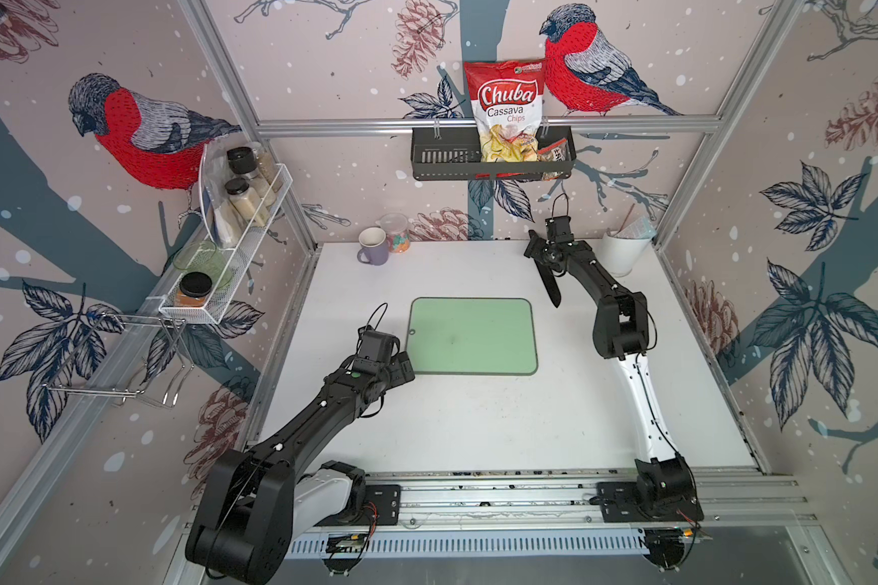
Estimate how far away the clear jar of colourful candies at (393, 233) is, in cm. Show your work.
Physical size ≈ 13.0 cm
Opposite edges: (393, 213), (393, 253)
Size in pixels = 253 − 213 = 40 px
Focal length ≈ 370 px
Depth = focal length × physical size / size in pixels = 370 × 13.0 / 40 = 120.2 cm
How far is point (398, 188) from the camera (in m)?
1.128
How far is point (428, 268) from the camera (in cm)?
123.5
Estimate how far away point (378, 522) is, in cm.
72.1
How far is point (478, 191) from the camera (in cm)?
115.0
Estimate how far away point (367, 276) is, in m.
1.148
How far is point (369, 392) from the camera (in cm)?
62.4
